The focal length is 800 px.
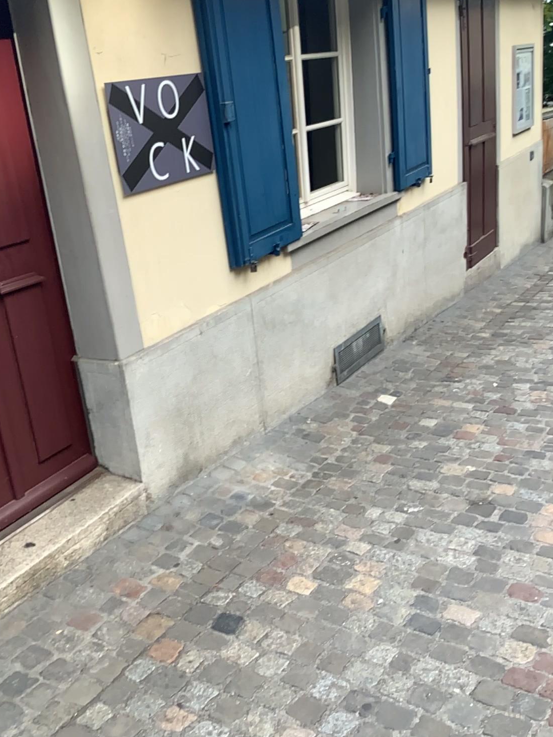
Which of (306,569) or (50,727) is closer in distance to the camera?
(50,727)

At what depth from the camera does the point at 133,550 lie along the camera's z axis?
9.56 ft

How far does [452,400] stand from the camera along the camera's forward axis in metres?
4.34

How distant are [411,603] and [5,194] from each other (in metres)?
1.92

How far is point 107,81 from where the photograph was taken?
9.35 feet

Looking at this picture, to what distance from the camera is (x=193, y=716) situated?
83.1 inches

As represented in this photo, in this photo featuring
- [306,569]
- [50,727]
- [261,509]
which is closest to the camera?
[50,727]

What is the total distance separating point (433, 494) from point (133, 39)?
2.10 metres

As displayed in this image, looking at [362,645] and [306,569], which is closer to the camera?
[362,645]

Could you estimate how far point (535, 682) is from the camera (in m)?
2.16

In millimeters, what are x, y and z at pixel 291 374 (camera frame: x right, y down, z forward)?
(76, 31, 4159)

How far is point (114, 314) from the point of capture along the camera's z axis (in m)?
2.96

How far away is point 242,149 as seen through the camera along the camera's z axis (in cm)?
355

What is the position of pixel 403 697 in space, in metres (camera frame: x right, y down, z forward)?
(0.34, 0.88, 2.13)

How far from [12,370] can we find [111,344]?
0.36 metres

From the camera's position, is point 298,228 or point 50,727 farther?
point 298,228

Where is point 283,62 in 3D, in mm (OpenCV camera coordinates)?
(35, -1489, 3926)

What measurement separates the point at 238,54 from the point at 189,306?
3.63 ft

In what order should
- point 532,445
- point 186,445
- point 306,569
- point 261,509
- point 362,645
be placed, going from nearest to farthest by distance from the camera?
point 362,645 < point 306,569 < point 261,509 < point 186,445 < point 532,445

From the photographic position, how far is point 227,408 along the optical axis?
12.0 ft

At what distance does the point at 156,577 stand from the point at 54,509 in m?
0.51

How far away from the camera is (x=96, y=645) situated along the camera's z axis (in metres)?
2.41

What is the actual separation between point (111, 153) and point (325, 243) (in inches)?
70.7
